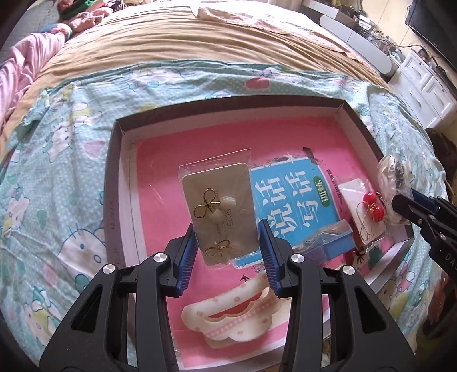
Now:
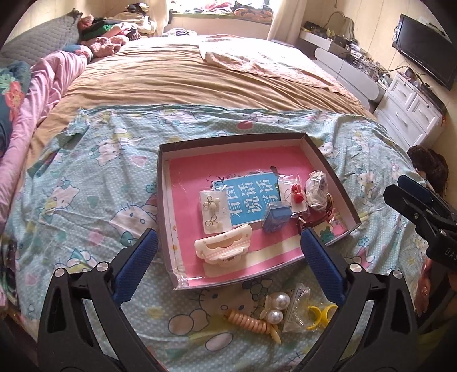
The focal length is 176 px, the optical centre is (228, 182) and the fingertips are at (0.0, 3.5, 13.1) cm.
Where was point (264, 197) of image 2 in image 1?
[300, 205]
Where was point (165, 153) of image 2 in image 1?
[129, 132]
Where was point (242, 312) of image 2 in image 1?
out of view
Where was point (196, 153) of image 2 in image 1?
[180, 127]
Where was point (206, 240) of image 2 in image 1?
[203, 308]
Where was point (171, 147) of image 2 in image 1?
[137, 120]
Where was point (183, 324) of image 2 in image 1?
out of view
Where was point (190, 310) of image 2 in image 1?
out of view
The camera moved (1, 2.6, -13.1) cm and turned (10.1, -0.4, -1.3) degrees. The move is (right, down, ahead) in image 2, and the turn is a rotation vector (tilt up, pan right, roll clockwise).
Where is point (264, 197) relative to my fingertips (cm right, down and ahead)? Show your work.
Match in image 1: (300, 205)
Lens distortion: small
With the camera's turn undone = (300, 205) rotated by (-10.1, 0.4, 1.3) degrees = (303, 240)
Shift in y = 240 − 197 = 43 px
Pixels from centre = 240 − 182 = 58 px
Depth = (focal length × move down − pixels from centre × move ahead) ÷ shift = (176 × 2.6 − 58 × (-13.1)) ÷ 43 = (457.6 − (-759.8)) ÷ 43 = 1217.4 ÷ 43 = 28.3 cm
Right of the camera ≈ 6.0 cm
Down from the camera ≈ 2.5 cm
From the fingertips = (right, down, depth) − fingertips = (6.0, 2.5, 28.3) − (0.0, 3.5, 13.1) = (6.0, -1.0, 15.2) cm
Would the fingertips close on that exact spot? no
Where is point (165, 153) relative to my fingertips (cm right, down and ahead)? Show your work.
Match in image 1: (129, 132)
Lens distortion: too large to triangulate
Estimated depth ≈ 29.3 cm
Right of the camera ≈ -11.0 cm
Down from the camera ≈ -5.1 cm
From the fingertips = (right, down, depth) − fingertips = (-11.0, -5.1, 29.3) − (0.0, 3.5, 13.1) = (-11.0, -8.6, 16.2) cm
Would the fingertips close on that exact spot? no
